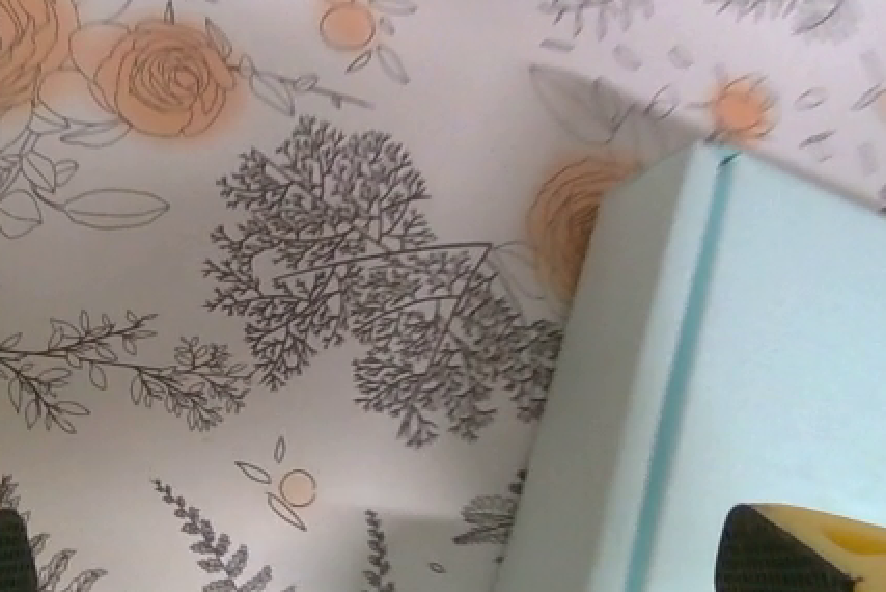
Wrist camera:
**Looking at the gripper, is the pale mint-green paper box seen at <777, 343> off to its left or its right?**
right

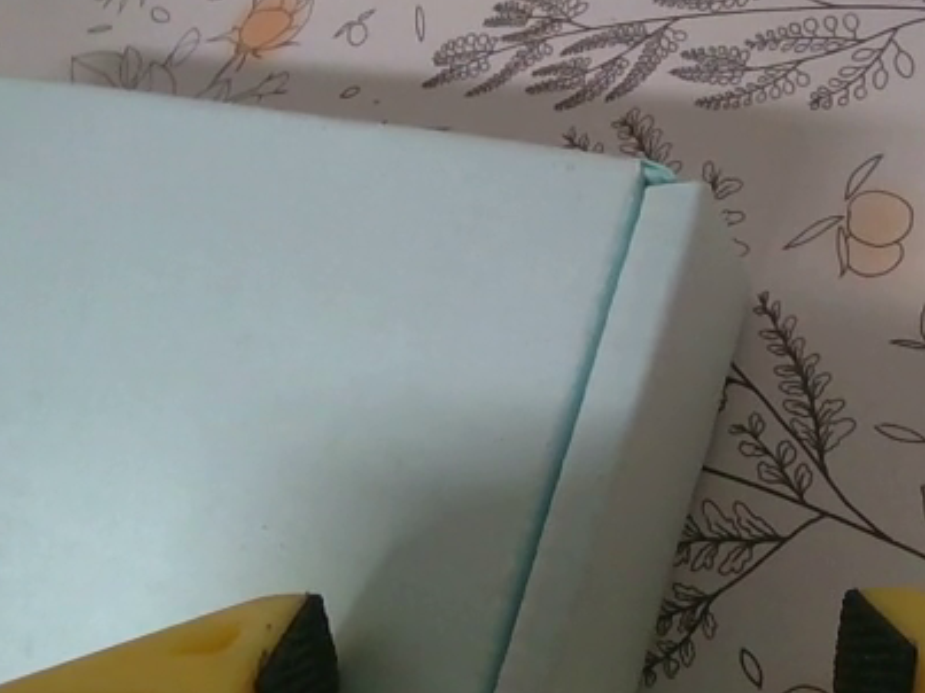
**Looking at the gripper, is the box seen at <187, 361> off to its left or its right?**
left

